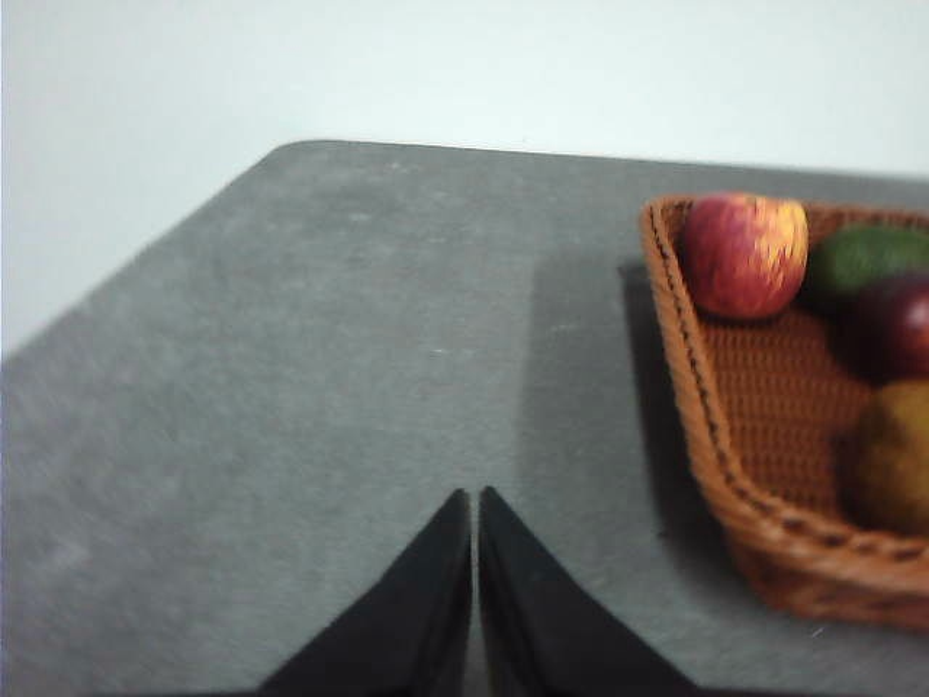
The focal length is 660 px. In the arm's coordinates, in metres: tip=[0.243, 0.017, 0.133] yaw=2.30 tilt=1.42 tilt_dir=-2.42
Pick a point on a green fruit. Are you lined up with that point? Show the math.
Green fruit: pixel (864, 260)
Where the gripper would land if it went straight down: below the image
Offset right in the image ~ 0.217 m
Offset up in the image ~ 0.253 m
Image right, in the arm's axes = (cos(yaw), sin(yaw)) = (cos(2.30), sin(2.30)) = (-0.666, 0.746)
Image up, in the arm's axes = (-sin(yaw), cos(yaw)) = (-0.746, -0.666)
Move = offset right * image right + offset up * image up = 0.217 * (-0.666, 0.746) + 0.253 * (-0.746, -0.666) = (-0.333, -0.007) m
New position = tip + move = (0.243, 0.017) + (-0.333, -0.007) = (-0.090, 0.010) m
Length of the move = sqrt((-0.333)**2 + (-0.007)**2) = 0.333 m
Lined up (within 0.02 m)? 0.333 >= 0.02, so no
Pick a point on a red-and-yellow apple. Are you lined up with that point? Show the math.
Red-and-yellow apple: pixel (743, 254)
Where the gripper would land if it went straight down: below the image
Offset right in the image ~ 0.146 m
Offset up in the image ~ 0.245 m
Image right, in the arm's axes = (cos(yaw), sin(yaw)) = (cos(2.30), sin(2.30)) = (-0.666, 0.746)
Image up, in the arm's axes = (-sin(yaw), cos(yaw)) = (-0.746, -0.666)
Move = offset right * image right + offset up * image up = 0.146 * (-0.666, 0.746) + 0.245 * (-0.746, -0.666) = (-0.280, -0.054) m
New position = tip + move = (0.243, 0.017) + (-0.280, -0.054) = (-0.037, -0.037) m
Length of the move = sqrt((-0.280)**2 + (-0.054)**2) = 0.285 m
Lined up (within 0.02 m)? 0.285 >= 0.02, so no
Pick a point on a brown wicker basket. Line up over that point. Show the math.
Brown wicker basket: pixel (726, 437)
Where the gripper would land if it went straight down: below the image
Offset right in the image ~ 0.087 m
Offset up in the image ~ 0.090 m
Image right, in the arm's axes = (cos(yaw), sin(yaw)) = (cos(2.30), sin(2.30)) = (-0.666, 0.746)
Image up, in the arm's axes = (-sin(yaw), cos(yaw)) = (-0.746, -0.666)
Move = offset right * image right + offset up * image up = 0.087 * (-0.666, 0.746) + 0.090 * (-0.746, -0.666) = (-0.125, 0.005) m
New position = tip + move = (0.243, 0.017) + (-0.125, 0.005) = (0.118, 0.022) m
Length of the move = sqrt((-0.125)**2 + 0.005**2) = 0.125 m
Lined up before the move (within 0.02 m)? 0.125 >= 0.02, so no
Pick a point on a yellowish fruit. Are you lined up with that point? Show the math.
Yellowish fruit: pixel (889, 458)
Where the gripper would land if it went straight down: below the image
Offset right in the image ~ 0.156 m
Offset up in the image ~ 0.102 m
Image right, in the arm's axes = (cos(yaw), sin(yaw)) = (cos(2.30), sin(2.30)) = (-0.666, 0.746)
Image up, in the arm's axes = (-sin(yaw), cos(yaw)) = (-0.746, -0.666)
Move = offset right * image right + offset up * image up = 0.156 * (-0.666, 0.746) + 0.102 * (-0.746, -0.666) = (-0.180, 0.048) m
New position = tip + move = (0.243, 0.017) + (-0.180, 0.048) = (0.063, 0.065) m
Length of the move = sqrt((-0.180)**2 + 0.048**2) = 0.186 m
Lined up (within 0.02 m)? 0.186 >= 0.02, so no
